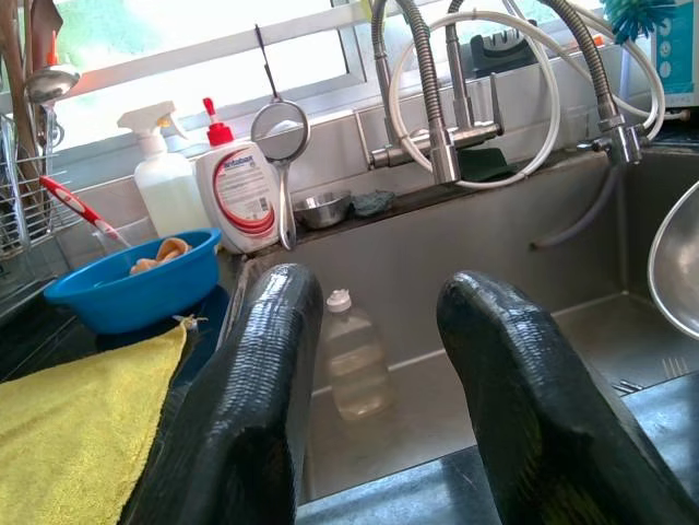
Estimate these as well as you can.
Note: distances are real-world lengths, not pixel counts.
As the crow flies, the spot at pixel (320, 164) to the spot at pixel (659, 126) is 16 inches.
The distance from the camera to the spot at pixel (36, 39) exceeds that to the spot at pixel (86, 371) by 6 inches.
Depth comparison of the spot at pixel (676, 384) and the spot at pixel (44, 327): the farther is the spot at pixel (44, 327).
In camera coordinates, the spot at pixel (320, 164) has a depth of 24 inches.
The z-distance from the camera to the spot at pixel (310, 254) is 22 inches.
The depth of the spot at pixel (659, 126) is 19 inches.
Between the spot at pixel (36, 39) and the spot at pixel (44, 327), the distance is 12 inches.
